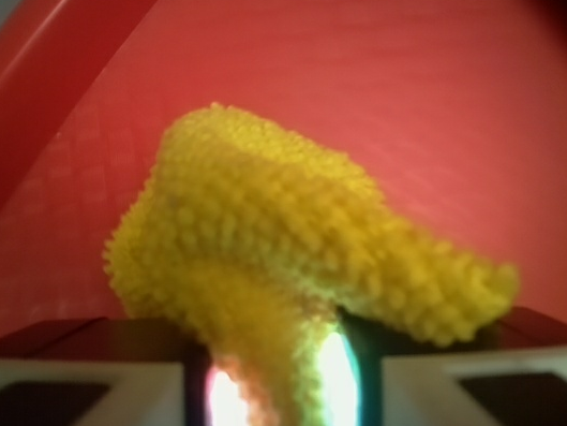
What's the straight distance from the spot at (364,69) over to the spot at (552,288)?
a) 0.089 metres
b) 0.050 metres

a

What's the as-the-crow-flies distance from the spot at (503,105) to the spot at (540,120)? Measure in meters.

0.014 metres.

Would you say the spot at (451,20) sits under 0.081 metres away from the camera?
a) Yes
b) No

b

Depth of the spot at (368,28) from the viewer?
a) 0.112 metres
b) 0.674 metres
c) 0.204 metres
d) 0.371 metres

a

